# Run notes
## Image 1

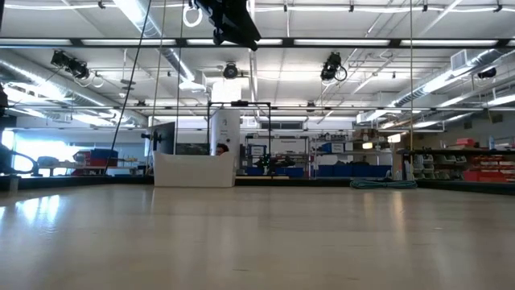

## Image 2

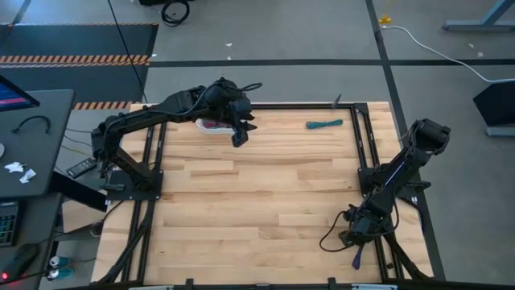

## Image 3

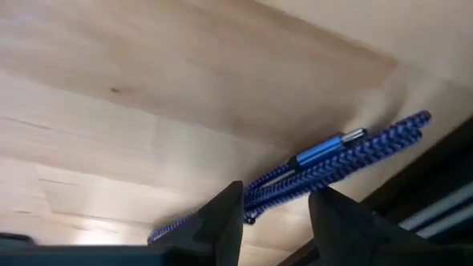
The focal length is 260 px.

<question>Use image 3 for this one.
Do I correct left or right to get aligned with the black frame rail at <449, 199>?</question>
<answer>right</answer>
